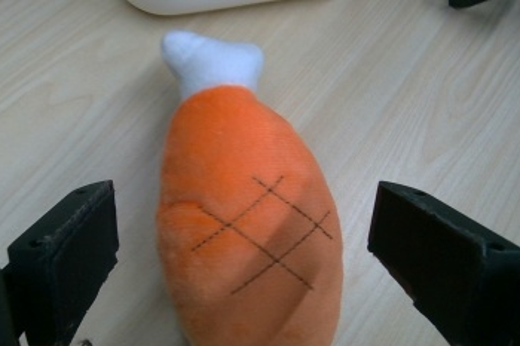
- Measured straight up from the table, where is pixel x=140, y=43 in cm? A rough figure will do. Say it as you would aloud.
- Zero centimetres.
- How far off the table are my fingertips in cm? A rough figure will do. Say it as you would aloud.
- Five centimetres.
